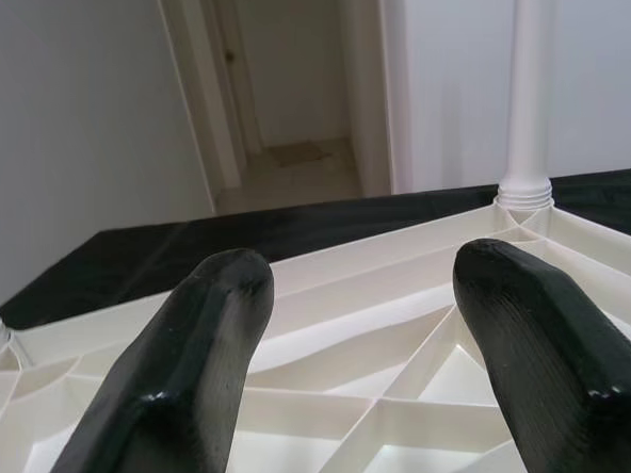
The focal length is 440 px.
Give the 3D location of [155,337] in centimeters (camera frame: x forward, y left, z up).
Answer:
(6.5, 2.4, -1.5)

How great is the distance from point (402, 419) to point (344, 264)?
0.523 feet

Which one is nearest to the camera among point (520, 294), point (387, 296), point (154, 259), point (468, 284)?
point (520, 294)

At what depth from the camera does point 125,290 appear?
1.579 feet

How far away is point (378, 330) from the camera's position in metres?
0.286

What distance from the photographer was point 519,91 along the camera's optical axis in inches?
14.24

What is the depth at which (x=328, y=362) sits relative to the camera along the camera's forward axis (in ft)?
0.918

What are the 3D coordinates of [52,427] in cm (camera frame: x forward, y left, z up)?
(25.0, 14.9, -10.9)

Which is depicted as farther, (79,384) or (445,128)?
(445,128)

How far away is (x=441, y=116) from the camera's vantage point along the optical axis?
26.46 inches

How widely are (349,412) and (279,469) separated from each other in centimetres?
4.5

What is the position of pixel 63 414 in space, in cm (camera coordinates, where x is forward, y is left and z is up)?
(25.6, 14.7, -10.4)

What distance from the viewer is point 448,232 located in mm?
398

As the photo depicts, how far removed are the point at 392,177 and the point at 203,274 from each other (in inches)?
29.26

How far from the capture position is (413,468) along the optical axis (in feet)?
0.698

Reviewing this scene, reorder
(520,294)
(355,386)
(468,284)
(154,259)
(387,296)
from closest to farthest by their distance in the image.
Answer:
(520,294) < (468,284) < (355,386) < (387,296) < (154,259)

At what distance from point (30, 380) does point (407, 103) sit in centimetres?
59.9

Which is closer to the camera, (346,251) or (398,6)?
(346,251)

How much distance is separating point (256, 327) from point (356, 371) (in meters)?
0.196

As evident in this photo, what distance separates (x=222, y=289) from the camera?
0.248ft

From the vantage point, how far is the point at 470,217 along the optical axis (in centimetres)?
40.7

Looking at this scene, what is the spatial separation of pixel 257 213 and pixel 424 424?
0.505m

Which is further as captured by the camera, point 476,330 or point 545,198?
point 545,198
